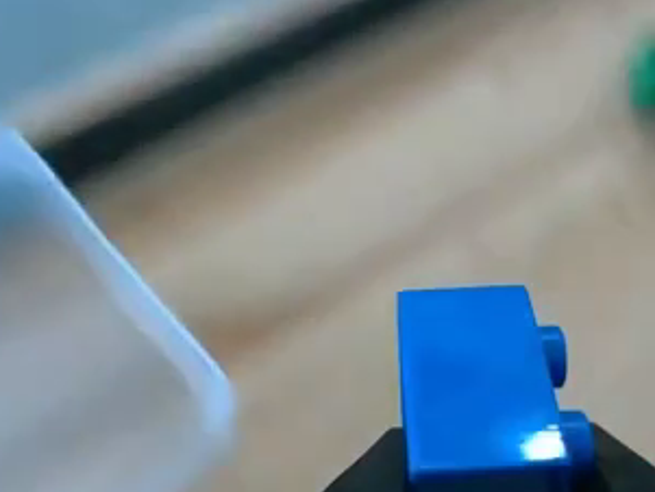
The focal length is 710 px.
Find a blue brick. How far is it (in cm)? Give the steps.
Pixel: (479, 449)
Edges: (409, 478), (572, 470)
Apparent size = sqrt((572 - 409)**2 + (478 - 470)**2) = 163 px
Physical size ~ 2.0 cm
Depth = focal length * physical size / apparent size = 710 * 2.0 / 163 = 8.7 cm
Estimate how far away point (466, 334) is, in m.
0.10
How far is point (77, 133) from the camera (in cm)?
28.0
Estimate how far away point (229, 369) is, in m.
0.28
